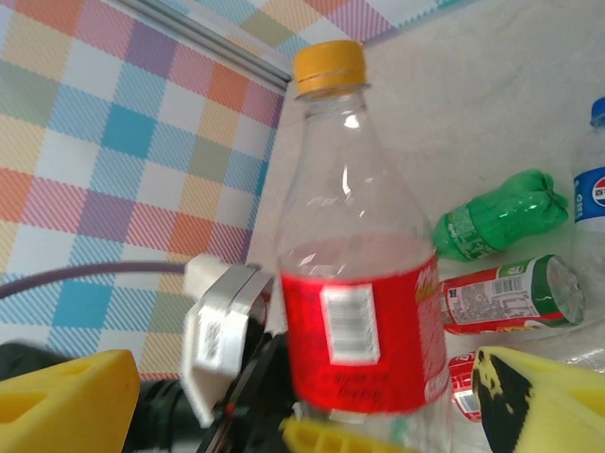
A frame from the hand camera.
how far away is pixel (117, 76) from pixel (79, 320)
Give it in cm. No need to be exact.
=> Around 47 cm.
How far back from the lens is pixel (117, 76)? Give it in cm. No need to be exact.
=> Around 71 cm.
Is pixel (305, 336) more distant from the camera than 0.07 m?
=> Yes.
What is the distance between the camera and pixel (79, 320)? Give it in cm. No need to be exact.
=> Around 70 cm.
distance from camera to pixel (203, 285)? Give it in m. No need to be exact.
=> Around 0.19 m.
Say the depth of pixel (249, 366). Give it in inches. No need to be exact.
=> Around 8 in.
